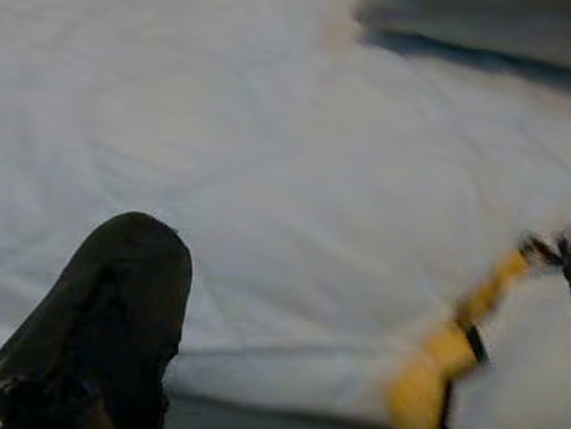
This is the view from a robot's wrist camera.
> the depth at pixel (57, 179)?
about 13.0in
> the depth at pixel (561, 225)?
about 10.4in
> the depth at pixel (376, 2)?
about 14.3in
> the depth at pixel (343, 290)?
about 10.8in
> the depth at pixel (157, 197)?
about 12.4in
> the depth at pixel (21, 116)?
about 14.3in
